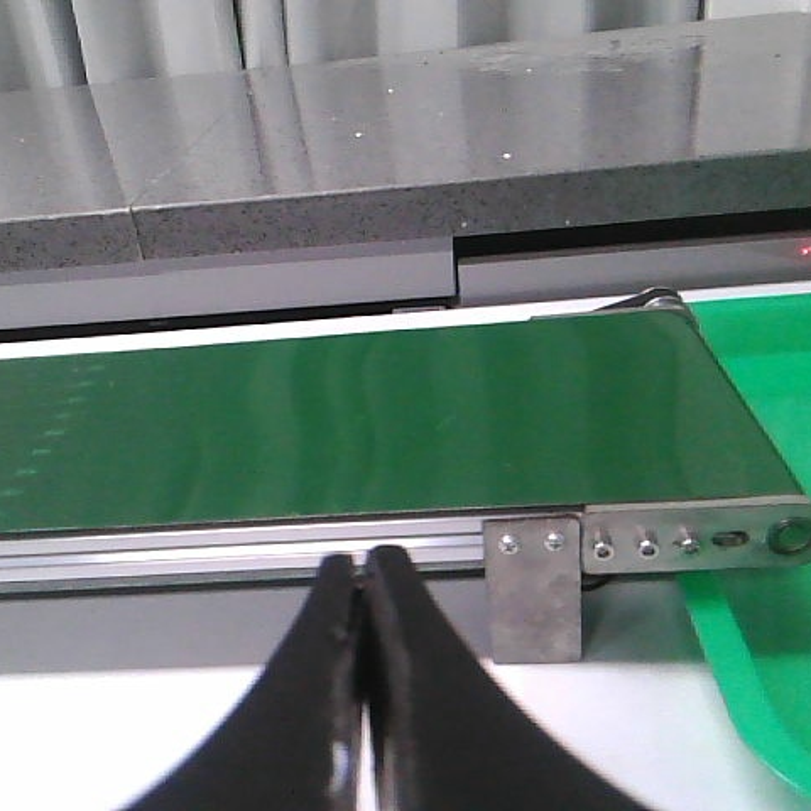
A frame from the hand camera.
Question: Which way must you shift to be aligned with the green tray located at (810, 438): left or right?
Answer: Right.

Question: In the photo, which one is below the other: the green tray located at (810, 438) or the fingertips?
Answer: The fingertips.

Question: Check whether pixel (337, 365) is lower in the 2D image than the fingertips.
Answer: No.

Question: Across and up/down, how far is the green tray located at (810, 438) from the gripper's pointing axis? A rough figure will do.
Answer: Right by 22 cm, down by 10 cm.

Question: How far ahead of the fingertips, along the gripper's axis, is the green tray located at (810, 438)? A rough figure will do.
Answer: 29 cm.

